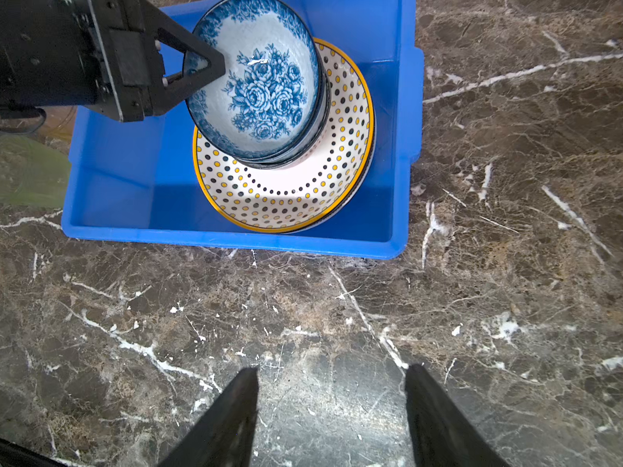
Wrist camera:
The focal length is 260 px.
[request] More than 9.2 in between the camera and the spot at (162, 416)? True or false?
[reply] True.
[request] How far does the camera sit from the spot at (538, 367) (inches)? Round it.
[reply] 9 in.
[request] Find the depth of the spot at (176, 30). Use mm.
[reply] 201 mm.
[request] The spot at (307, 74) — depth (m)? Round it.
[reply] 0.23 m.
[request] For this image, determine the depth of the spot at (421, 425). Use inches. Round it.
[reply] 3 in.
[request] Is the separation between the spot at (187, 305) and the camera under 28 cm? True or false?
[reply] False.
